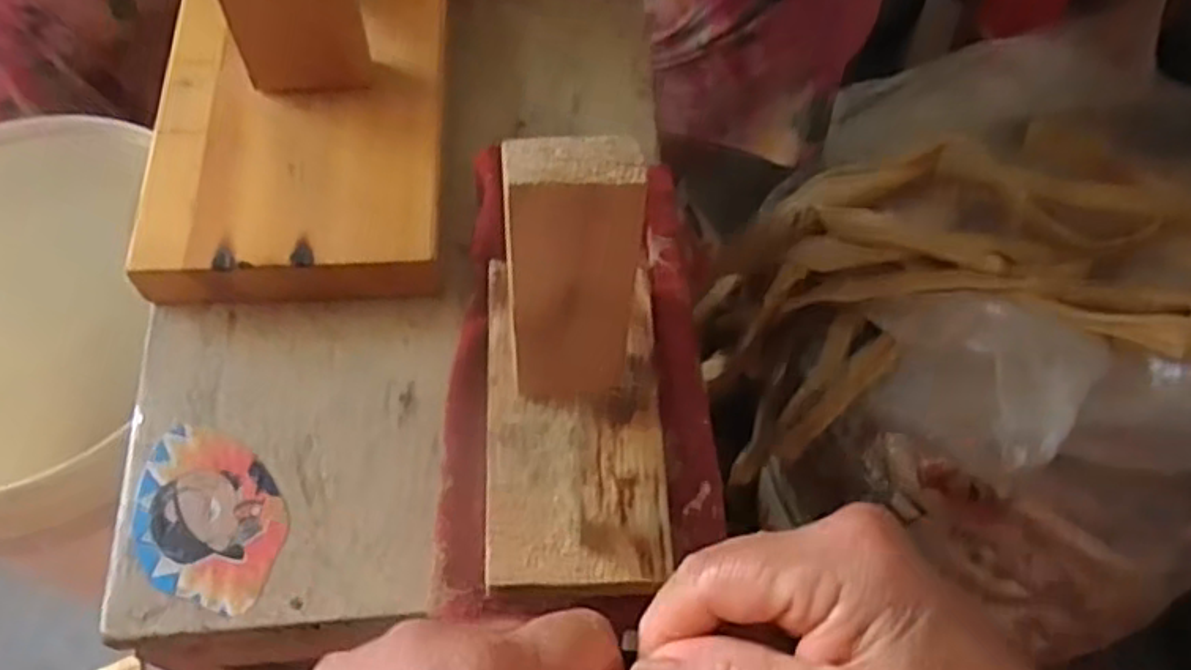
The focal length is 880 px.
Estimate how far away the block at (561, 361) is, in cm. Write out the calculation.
Edges: (580, 138), (578, 593)
Real span ≈ 15.8 cm
Apparent span = √((580 - 578)² + (593 - 138)²) = 455 px
Distance from the camera = focal length × real span / apparent span = 880 × 15.8 / 455 = 30.6 cm
